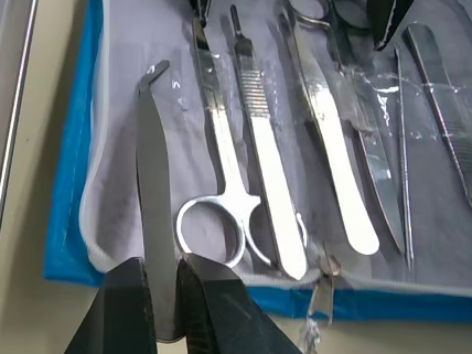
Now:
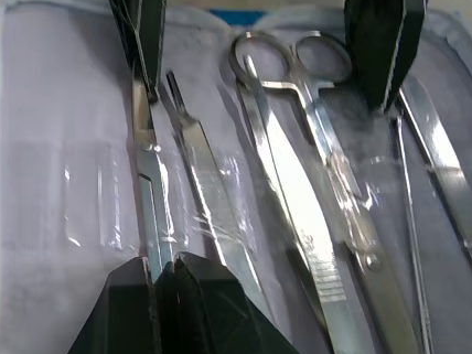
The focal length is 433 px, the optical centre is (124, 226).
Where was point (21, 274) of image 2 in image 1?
[117, 119]
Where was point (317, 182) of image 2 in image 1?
[333, 85]
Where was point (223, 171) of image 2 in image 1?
[262, 73]
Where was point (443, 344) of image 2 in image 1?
[417, 194]
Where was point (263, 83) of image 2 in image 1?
[300, 21]
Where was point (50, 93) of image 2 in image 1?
[141, 15]
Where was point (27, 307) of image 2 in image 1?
[120, 136]
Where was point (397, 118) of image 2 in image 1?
[405, 51]
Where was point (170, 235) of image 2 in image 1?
[222, 105]
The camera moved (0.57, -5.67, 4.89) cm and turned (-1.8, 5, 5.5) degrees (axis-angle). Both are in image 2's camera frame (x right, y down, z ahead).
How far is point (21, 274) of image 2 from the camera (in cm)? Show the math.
Match in image 1: (117, 119)
Lens distortion: small
Without the rotation = (117, 119) rotated by (1.8, -5, -5.5) degrees = (68, 107)
Shift in y = 107 - 274 = -167 px
Pixels from centre = 107 - 226 = -119 px
Depth = (focal length · move down - pixels from centre · move ahead) / shift = (433 · (-5.67) - (-119) · 4.89) / (-167) = (-2455.11 - (-581.91)) / (-167) = -1873.2 / (-167) = 11.2 cm
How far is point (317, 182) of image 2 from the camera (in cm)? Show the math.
Match in image 1: (333, 85)
Lens distortion: small
Without the rotation = (333, 85) rotated by (1.8, -5, -5.5) degrees = (276, 58)
Shift in y = 58 - 182 = -124 px
Pixels from centre = 58 - 226 = -168 px
Depth = (focal length · move down - pixels from centre · move ahead) / shift = (433 · (-5.67) - (-168) · 4.89) / (-124) = (-2455.11 - (-821.52)) / (-124) = -1633.59 / (-124) = 13.2 cm
